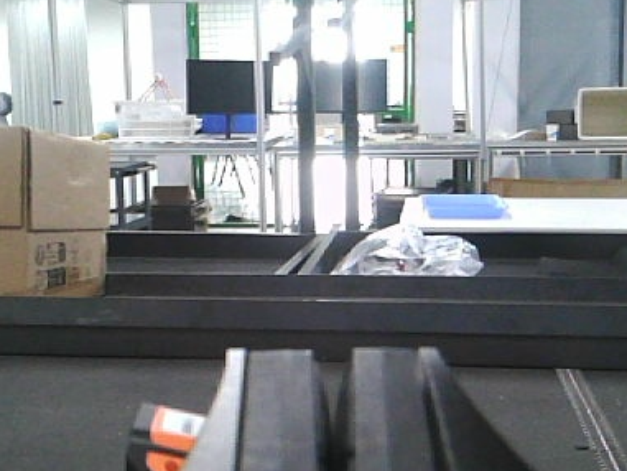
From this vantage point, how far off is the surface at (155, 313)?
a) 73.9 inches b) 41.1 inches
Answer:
b)
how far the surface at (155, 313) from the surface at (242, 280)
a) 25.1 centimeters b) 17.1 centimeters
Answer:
a)
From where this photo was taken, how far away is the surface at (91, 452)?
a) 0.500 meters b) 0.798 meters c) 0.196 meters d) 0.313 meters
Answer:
b)
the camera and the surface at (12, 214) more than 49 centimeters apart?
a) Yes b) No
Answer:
a)
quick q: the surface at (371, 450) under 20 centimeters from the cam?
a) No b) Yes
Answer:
b)
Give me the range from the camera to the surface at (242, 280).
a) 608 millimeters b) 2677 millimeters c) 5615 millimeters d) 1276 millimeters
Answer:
d)
